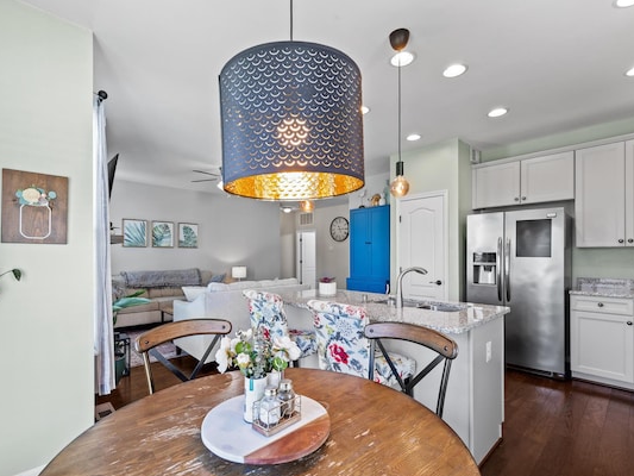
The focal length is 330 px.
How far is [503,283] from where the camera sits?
3.62m

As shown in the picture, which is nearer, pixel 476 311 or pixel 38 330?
pixel 38 330

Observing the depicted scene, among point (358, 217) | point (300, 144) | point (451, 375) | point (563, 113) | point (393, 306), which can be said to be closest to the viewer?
point (300, 144)

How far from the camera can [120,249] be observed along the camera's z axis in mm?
6183

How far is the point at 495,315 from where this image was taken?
7.06 feet

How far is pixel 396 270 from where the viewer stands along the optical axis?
4.57m

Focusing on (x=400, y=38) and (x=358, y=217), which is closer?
(x=400, y=38)

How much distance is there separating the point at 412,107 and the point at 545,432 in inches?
113

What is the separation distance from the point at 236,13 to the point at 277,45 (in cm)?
125

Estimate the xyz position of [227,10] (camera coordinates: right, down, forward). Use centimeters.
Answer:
(-51, -129, 188)

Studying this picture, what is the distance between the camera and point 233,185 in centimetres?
125

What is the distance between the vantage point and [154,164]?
16.9 ft

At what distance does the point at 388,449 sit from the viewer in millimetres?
943

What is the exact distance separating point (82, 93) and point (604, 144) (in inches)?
179

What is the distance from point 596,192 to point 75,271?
462 cm

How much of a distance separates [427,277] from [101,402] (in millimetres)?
3726

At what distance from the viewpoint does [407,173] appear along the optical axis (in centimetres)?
448

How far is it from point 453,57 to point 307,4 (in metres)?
1.15

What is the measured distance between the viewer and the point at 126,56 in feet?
7.57

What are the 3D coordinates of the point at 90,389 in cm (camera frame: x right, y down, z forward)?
(-140, 94, 195)

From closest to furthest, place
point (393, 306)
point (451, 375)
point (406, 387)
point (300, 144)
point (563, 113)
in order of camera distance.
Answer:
1. point (300, 144)
2. point (406, 387)
3. point (451, 375)
4. point (393, 306)
5. point (563, 113)

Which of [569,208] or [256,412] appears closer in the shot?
[256,412]

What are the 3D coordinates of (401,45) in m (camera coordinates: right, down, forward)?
(0.53, -1.20, 2.11)
